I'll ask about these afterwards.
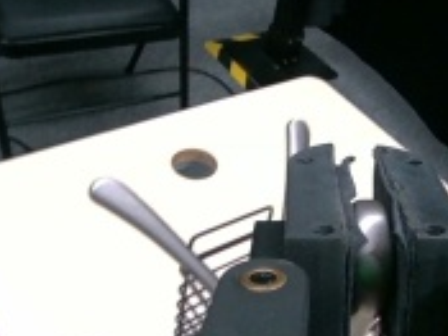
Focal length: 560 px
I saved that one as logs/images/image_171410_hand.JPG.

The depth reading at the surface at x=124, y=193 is 12.8 inches.
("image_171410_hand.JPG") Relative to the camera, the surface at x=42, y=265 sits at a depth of 19.5 inches.
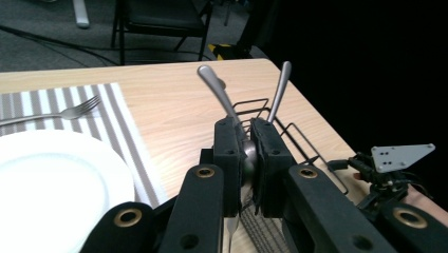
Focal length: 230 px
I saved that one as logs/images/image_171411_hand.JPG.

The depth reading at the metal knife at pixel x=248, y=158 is 3.6 inches.
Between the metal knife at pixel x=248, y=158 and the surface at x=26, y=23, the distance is 74.8 inches.
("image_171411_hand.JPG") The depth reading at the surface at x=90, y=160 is 12.2 inches.
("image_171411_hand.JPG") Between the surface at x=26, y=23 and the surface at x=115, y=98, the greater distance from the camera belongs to the surface at x=26, y=23.
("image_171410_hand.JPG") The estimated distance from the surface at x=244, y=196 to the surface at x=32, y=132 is 43.6 inches.
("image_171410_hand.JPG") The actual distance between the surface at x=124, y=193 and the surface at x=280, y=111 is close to 15.8 inches.
